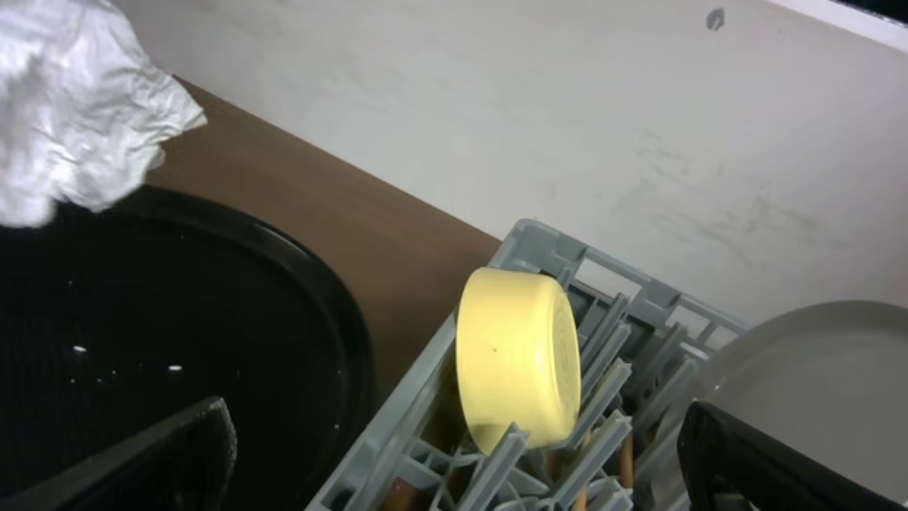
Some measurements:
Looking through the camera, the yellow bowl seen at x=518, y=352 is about 24 cm away.
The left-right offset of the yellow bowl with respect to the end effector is 4 cm to the right.
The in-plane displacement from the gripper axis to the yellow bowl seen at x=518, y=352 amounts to 4 cm to the right and 8 cm down.
